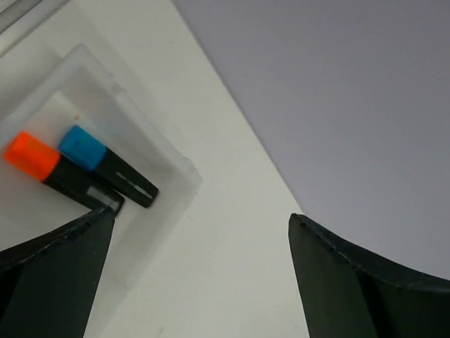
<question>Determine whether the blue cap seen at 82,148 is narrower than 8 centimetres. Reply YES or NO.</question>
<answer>YES</answer>
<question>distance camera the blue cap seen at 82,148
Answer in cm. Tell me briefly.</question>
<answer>27.3 centimetres, roughly.</answer>
